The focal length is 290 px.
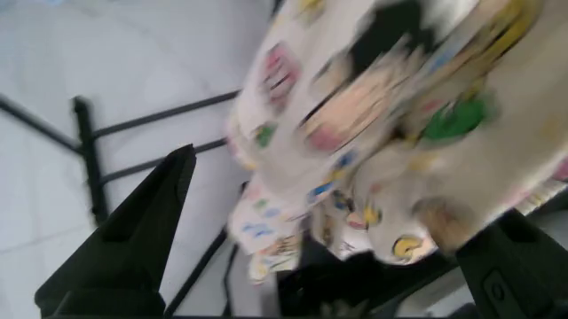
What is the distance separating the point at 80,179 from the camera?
2.539ft

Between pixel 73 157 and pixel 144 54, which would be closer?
pixel 73 157

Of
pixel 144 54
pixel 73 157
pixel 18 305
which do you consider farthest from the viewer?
pixel 144 54

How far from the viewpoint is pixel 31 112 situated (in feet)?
2.706

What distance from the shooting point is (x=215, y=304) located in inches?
27.75

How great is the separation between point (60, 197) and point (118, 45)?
50.7cm

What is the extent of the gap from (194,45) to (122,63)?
232 mm

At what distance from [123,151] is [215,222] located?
0.334 meters

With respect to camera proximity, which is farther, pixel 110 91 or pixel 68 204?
pixel 110 91

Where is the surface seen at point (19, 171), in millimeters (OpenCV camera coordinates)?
(-707, 26, 765)

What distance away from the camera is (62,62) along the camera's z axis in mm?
891

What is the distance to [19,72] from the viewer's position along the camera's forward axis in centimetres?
86.6

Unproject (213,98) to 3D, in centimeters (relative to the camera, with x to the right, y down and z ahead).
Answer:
(-21.4, -19.5, 89.3)

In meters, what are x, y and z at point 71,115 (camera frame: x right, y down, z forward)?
(-0.619, -0.135, 0.837)

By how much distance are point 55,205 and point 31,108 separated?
0.314 meters

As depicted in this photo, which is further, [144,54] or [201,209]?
[144,54]

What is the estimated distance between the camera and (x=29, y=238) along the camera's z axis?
711 mm

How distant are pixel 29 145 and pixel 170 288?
0.563 metres

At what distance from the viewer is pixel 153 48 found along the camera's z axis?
93.9 centimetres

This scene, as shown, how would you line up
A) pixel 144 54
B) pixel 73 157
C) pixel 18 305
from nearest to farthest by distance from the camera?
1. pixel 18 305
2. pixel 73 157
3. pixel 144 54

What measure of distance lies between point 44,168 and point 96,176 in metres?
0.159

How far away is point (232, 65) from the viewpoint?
3.092ft

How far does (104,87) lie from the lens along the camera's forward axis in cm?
87.6
